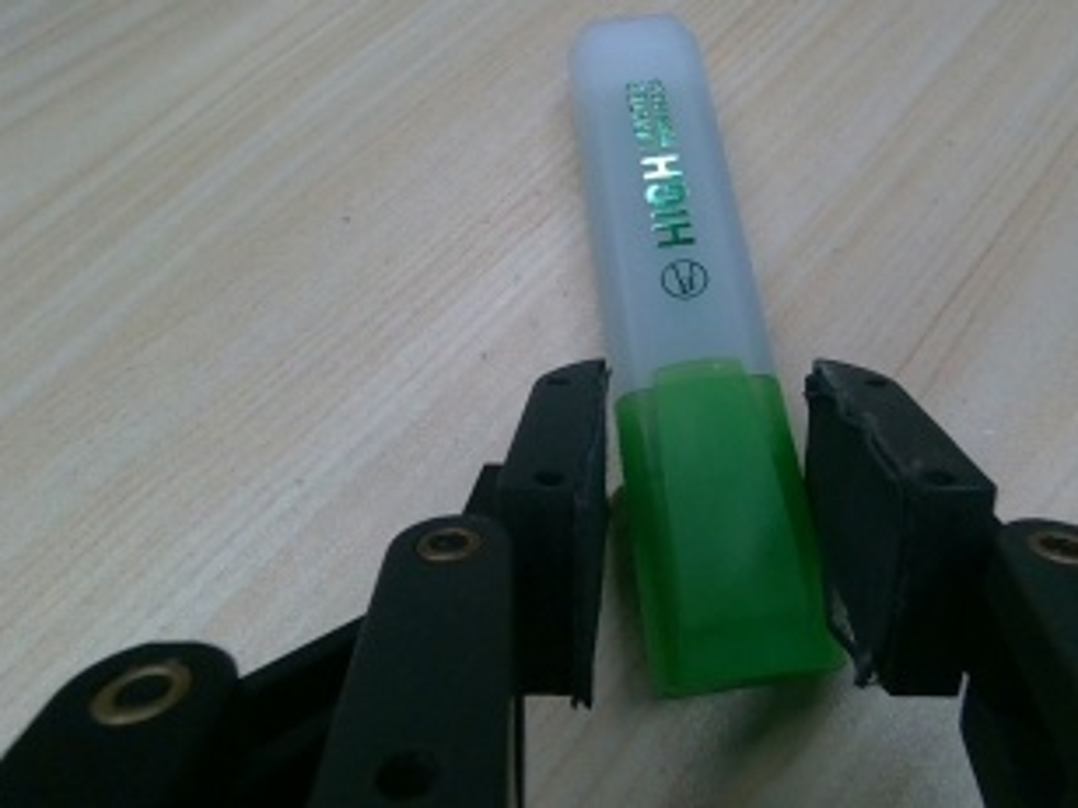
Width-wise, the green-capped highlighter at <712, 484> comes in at 2.0 cm.
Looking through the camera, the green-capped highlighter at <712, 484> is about 8.9 cm away.
